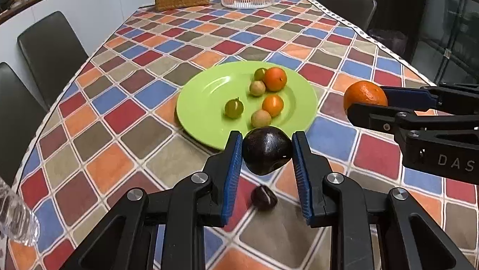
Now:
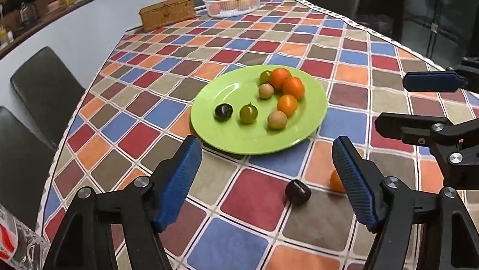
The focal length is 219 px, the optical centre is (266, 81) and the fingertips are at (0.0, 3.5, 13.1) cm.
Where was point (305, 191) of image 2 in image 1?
[271, 198]
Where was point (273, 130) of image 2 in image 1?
[255, 128]
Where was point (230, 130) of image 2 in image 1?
[212, 121]
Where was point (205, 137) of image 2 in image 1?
[185, 124]
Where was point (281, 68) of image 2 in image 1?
[277, 68]
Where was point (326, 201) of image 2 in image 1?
[292, 214]
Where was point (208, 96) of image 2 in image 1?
[198, 84]
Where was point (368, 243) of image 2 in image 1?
[325, 267]
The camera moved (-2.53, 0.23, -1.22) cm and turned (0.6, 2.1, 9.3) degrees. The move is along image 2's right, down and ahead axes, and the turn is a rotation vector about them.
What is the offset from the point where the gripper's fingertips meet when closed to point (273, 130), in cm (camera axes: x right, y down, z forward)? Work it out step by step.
Match in image 1: (255, 128)
Lens distortion: small
Corrected for the turn = (255, 128) rotated by (-0.6, -2.1, -9.3) degrees = (255, 132)
Shift in x = 255 - 273 = -18 px
Pixels from centre = 255 - 266 = -11 px
Depth = (focal length * move right - pixels from centre * move ahead) / shift = (219 * (-2.53) - (-11) * (-1.22)) / (-18) = (-554.07 - 13.42) / (-18) = -567.49 / (-18) = 31.5 cm
Right of the camera = (x - centre x) * depth / focal length = (273 - 266) * 31.5 / 219 = 1.0 cm
Down from the camera = (y - centre y) * depth / focal length = (130 - 81) * 31.5 / 219 = 7.0 cm
Offset = (right, down, depth) - fingertips = (1.0, 7.0, 31.5) - (0.0, 3.5, 13.1) = (1.0, 3.5, 18.4) cm
Is that point where the fingertips would close? no
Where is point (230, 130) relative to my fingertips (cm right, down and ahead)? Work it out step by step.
Match in image 1: (212, 121)
Lens distortion: too large to triangulate
Depth ≈ 31.8 cm
Right of the camera ≈ -5.4 cm
Down from the camera ≈ 7.2 cm
Offset = (right, down, depth) - fingertips = (-5.4, 7.2, 31.8) - (0.0, 3.5, 13.1) = (-5.4, 3.7, 18.7) cm
Is that point where the fingertips would close? no
